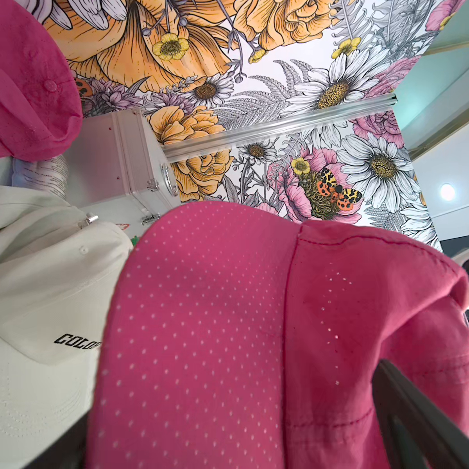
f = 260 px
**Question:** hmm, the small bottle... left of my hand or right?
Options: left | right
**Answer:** left

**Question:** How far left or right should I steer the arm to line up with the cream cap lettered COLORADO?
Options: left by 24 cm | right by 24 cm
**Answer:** left by 24 cm

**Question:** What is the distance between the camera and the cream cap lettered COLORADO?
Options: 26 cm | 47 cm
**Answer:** 26 cm

